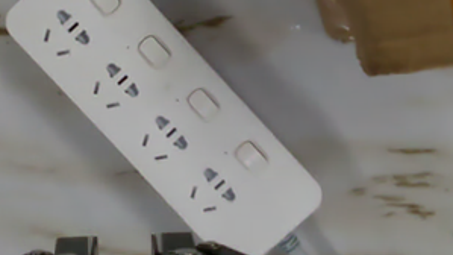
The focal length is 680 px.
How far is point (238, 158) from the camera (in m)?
0.401
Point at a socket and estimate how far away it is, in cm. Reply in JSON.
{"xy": [129, 70], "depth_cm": 39.8}
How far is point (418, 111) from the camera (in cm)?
42.7
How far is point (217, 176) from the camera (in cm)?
40.4
